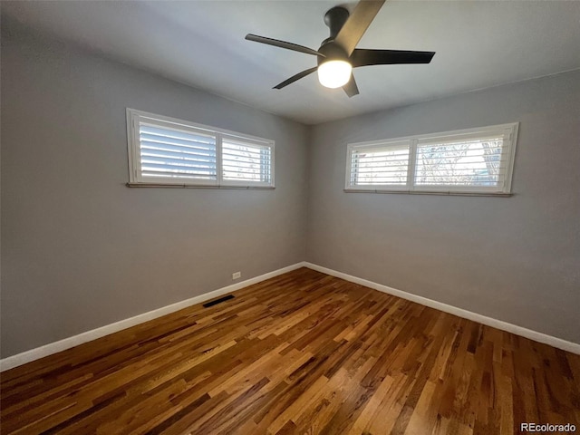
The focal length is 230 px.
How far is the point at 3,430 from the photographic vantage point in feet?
4.23

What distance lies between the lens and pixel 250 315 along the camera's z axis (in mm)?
2529

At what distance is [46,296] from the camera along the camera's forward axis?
72.9 inches

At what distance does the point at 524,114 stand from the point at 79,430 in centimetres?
423

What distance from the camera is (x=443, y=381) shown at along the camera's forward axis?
1.71m

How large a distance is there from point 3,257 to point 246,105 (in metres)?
2.72

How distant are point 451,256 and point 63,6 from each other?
3986 mm

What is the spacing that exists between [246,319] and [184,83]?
2639 millimetres

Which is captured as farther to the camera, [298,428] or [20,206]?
[20,206]

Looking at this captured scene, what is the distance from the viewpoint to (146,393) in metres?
1.55

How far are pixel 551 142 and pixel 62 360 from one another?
465 centimetres

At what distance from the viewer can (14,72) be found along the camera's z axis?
1.62 metres

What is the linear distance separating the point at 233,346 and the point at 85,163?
2.05 meters

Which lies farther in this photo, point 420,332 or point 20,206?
point 420,332

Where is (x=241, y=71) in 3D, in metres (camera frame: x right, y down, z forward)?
(-0.46, -1.39, 2.15)

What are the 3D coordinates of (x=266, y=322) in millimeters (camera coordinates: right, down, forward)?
(-248, 1123, 2418)

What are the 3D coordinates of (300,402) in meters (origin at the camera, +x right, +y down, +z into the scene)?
(0.07, 1.24, 1.50)

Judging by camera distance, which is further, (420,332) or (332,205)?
(332,205)

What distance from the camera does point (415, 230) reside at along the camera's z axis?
2.91m

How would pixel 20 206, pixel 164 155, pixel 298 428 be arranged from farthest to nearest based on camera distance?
pixel 164 155 > pixel 20 206 > pixel 298 428

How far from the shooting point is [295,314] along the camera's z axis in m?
2.58

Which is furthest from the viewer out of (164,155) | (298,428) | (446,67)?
(164,155)

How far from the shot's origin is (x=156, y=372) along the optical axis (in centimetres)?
174
